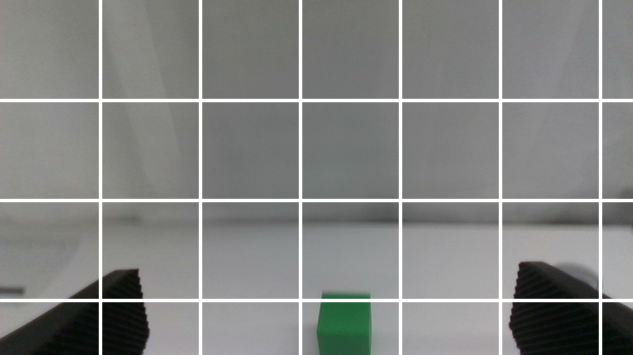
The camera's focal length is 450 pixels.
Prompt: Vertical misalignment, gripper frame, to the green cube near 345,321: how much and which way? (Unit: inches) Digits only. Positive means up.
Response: -8.0

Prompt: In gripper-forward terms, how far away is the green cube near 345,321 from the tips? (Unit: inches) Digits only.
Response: 10.1

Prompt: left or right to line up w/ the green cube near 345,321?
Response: right

